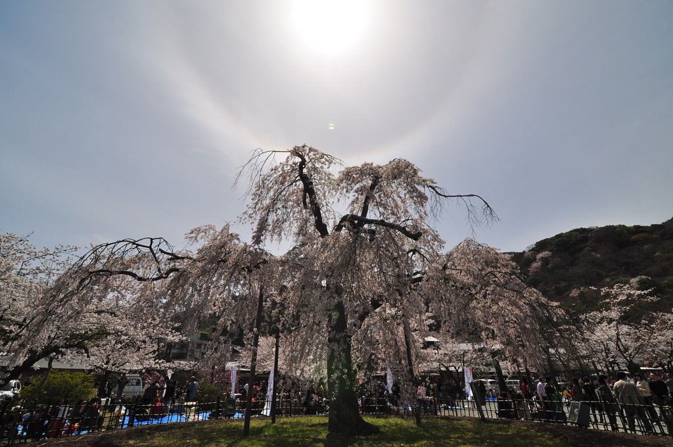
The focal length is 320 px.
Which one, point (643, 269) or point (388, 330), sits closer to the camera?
point (388, 330)

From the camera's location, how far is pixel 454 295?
11.6 meters

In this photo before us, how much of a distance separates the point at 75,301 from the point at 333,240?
8.05m

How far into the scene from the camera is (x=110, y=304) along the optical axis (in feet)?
51.8

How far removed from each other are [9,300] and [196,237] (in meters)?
9.72

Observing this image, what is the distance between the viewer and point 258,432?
11.7 metres

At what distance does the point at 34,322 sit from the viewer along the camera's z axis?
8852 millimetres

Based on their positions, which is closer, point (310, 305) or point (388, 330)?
point (310, 305)

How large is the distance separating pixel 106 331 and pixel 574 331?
68.1ft

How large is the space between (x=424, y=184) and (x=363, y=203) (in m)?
2.68

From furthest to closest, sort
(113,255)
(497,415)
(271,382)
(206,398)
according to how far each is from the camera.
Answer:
(206,398)
(271,382)
(497,415)
(113,255)

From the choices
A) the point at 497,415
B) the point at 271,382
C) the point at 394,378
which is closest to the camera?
the point at 394,378

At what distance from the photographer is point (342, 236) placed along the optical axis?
35.2 feet

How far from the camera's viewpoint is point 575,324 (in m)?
8.89

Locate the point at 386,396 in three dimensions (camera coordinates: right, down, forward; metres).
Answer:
(2.97, 10.32, 18.91)

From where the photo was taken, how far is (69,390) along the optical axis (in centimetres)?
1892

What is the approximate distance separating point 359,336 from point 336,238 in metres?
3.93

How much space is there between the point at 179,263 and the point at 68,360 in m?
15.2

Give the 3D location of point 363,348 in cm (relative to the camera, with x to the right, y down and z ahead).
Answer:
(100, 470, 1192)

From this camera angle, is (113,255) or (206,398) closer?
(113,255)

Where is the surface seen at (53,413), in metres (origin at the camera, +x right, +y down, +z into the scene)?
(-8.76, 5.89, 9.79)

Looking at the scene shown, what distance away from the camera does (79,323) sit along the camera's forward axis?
13570 millimetres

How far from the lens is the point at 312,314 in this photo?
34.7ft
